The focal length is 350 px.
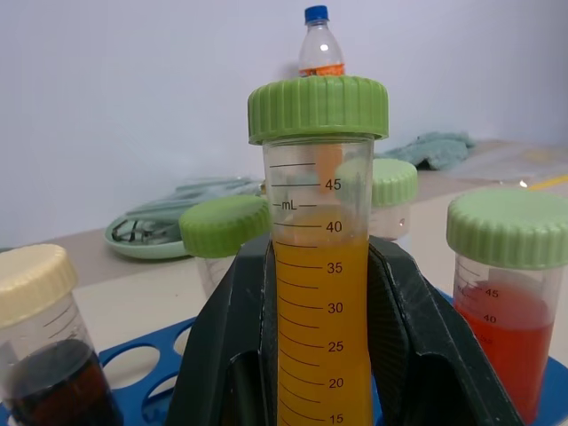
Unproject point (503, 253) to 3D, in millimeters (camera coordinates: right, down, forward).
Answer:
(64, 11, 102)

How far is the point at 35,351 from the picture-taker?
11.5 cm

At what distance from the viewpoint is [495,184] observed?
47.8 centimetres

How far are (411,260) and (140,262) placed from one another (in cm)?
37.9

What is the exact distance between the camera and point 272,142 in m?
0.080

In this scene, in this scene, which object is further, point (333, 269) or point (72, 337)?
point (72, 337)

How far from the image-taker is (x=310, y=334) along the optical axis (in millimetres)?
84

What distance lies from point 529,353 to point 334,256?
0.085 meters

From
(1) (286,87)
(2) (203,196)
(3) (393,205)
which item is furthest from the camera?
(2) (203,196)

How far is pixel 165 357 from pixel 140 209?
1.168 ft

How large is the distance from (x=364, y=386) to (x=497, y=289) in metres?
0.053

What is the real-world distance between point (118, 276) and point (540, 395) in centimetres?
36.5

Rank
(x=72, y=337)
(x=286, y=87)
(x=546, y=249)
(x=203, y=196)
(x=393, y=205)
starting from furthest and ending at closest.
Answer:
(x=203, y=196) → (x=393, y=205) → (x=72, y=337) → (x=546, y=249) → (x=286, y=87)

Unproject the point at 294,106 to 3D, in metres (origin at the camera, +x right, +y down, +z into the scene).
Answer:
(0.002, -0.022, 0.072)

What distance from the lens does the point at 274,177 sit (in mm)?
82

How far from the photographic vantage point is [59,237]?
1.665 feet

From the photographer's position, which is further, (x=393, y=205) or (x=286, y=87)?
(x=393, y=205)

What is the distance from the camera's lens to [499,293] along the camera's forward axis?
109 millimetres

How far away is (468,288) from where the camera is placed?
115 mm

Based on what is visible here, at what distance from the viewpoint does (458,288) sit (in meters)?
0.121

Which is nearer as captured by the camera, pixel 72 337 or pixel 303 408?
pixel 303 408

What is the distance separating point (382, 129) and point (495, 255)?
0.056 m

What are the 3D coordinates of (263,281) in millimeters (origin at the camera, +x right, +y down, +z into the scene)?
(-5, 14, 74)
